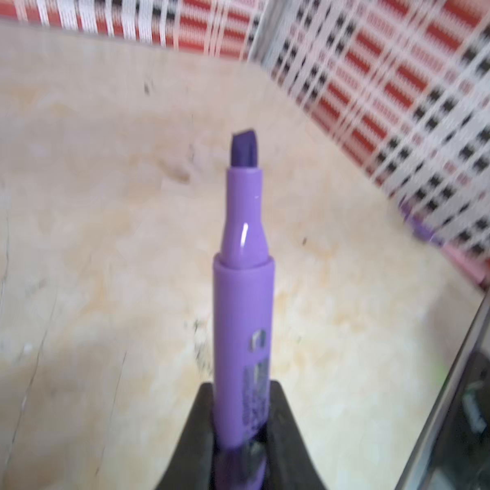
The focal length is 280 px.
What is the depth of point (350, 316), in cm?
33.3
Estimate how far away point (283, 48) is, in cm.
71.8
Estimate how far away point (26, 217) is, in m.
0.25
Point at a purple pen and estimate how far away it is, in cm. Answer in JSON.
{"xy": [243, 261], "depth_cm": 6.0}
